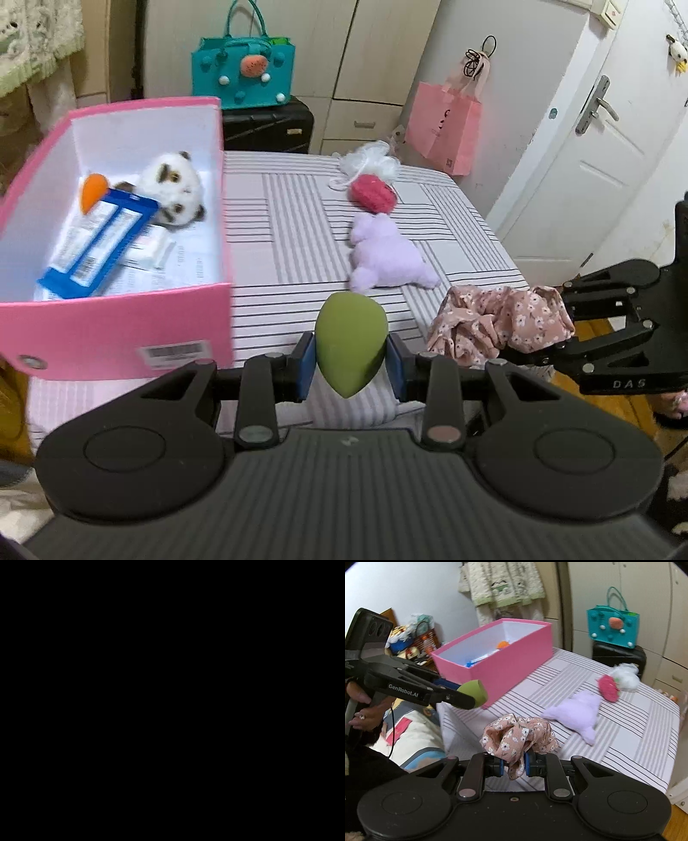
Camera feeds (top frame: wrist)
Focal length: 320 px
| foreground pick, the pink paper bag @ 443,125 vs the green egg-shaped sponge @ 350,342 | green egg-shaped sponge |
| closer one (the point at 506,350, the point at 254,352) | point at 506,350 |
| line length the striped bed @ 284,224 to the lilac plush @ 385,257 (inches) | 5.0 |
